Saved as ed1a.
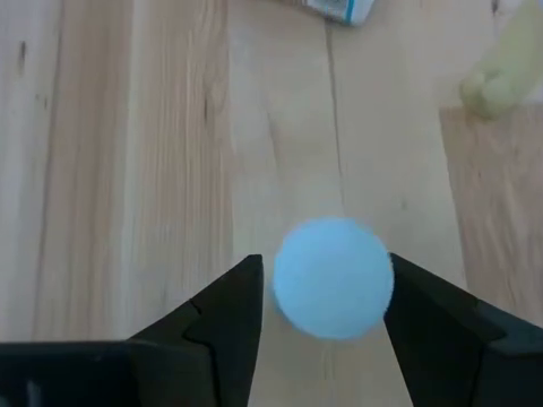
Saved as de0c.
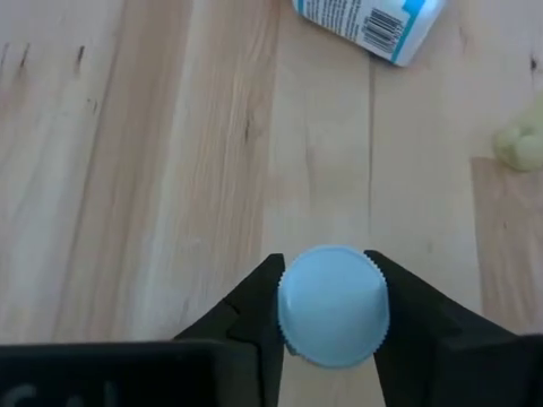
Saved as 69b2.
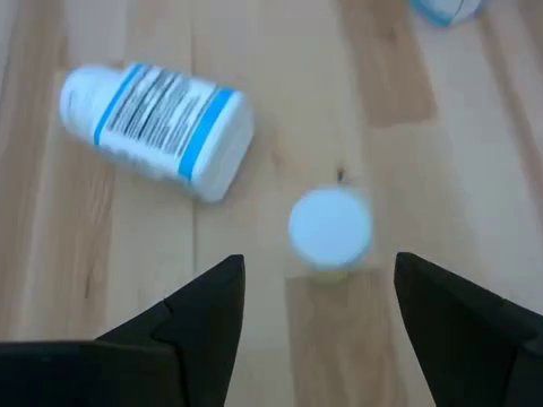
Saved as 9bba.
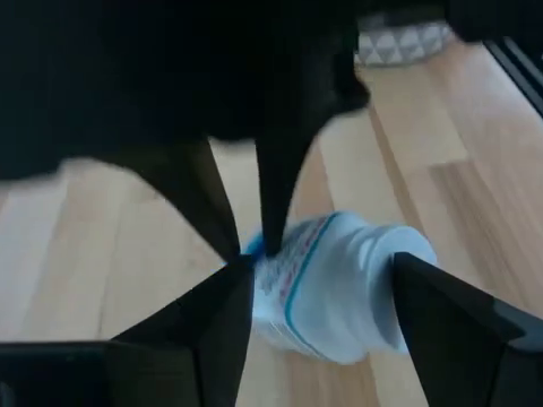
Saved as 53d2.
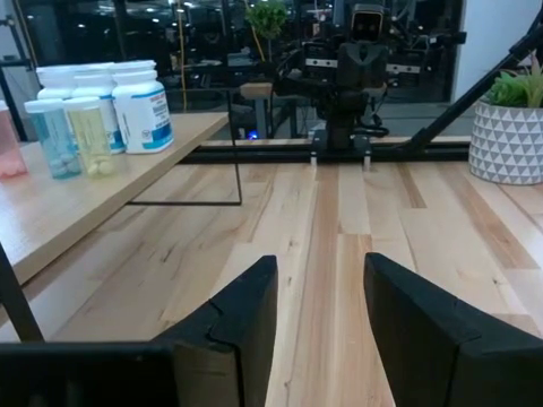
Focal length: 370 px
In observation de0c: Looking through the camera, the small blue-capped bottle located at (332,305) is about 80 millimetres away.
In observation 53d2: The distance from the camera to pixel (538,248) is 416 millimetres.
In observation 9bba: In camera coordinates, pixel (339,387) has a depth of 156 millimetres.
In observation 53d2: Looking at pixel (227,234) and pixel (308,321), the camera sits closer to pixel (308,321).
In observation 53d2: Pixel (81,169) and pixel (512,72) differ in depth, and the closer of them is pixel (81,169).
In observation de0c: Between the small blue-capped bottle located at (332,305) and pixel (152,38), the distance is 160 millimetres.
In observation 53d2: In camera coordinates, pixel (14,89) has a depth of 3017 millimetres.
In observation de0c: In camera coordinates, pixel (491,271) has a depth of 140 millimetres.
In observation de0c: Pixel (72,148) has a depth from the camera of 165 millimetres.
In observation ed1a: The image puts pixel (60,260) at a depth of 146 millimetres.
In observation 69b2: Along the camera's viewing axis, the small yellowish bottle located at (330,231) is 114 millimetres out.
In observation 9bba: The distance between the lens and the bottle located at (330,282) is 116 millimetres.
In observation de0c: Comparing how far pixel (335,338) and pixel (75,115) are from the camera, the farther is pixel (75,115).
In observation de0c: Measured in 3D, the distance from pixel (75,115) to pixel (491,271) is 191 millimetres.
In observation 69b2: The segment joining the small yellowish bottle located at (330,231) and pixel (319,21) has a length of 163 millimetres.
